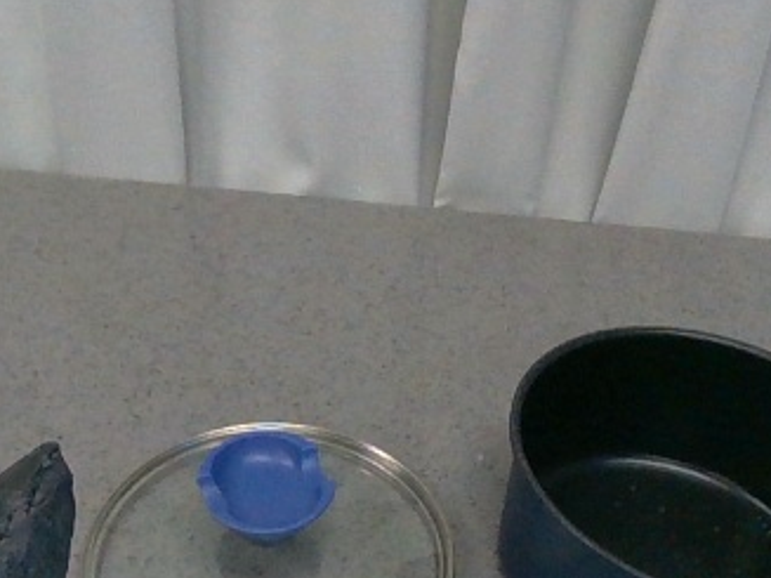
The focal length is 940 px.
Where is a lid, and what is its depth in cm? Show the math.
Position in the image: (269, 569)
Endpoints: (86, 573), (453, 573)
Span in pixels = 453 − 86 = 367 px
Physical span ≈ 16.6 cm
Distance from the camera = focal length × physical span ÷ span in pixels = 940 × 16.6 ÷ 367 = 42.5 cm
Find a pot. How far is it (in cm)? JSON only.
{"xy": [684, 562], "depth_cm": 44.6}
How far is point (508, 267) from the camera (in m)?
0.68
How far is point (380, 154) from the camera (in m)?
0.72
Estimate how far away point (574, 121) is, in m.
0.70
